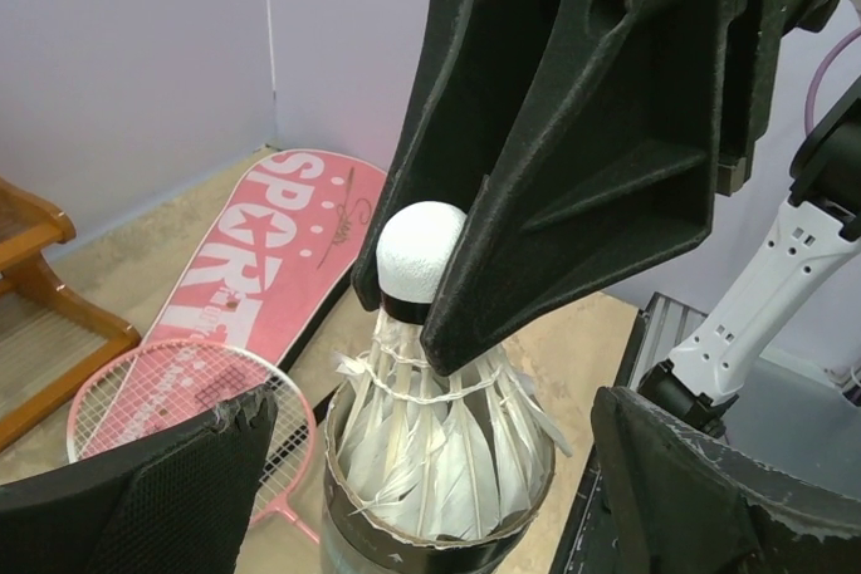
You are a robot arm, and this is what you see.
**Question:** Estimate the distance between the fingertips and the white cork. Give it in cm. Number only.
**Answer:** 5

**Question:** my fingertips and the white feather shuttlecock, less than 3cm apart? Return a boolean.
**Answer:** True

